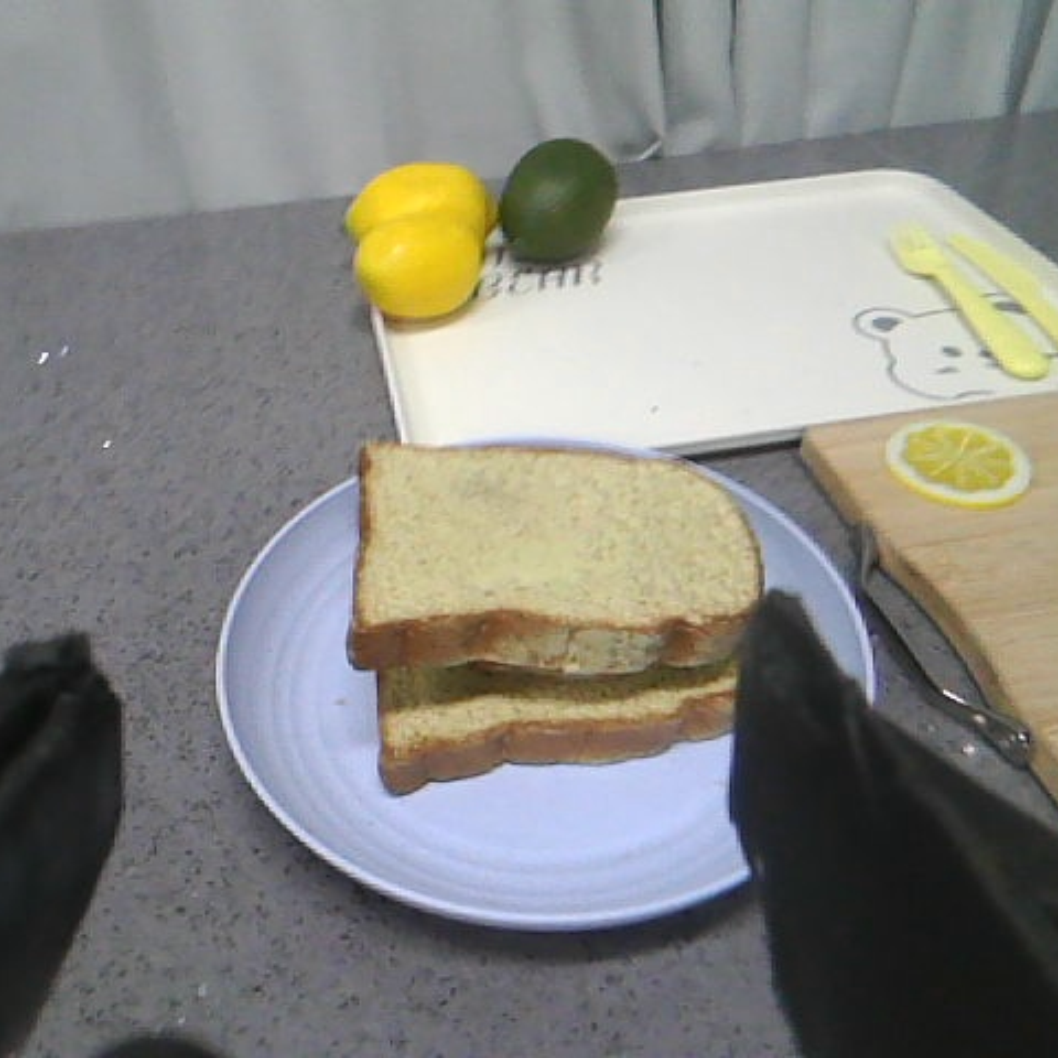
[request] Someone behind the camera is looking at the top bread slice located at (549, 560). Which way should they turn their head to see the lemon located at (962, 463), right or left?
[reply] Right
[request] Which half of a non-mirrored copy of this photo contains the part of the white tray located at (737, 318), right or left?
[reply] Right
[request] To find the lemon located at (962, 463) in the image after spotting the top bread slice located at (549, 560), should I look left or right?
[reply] Right
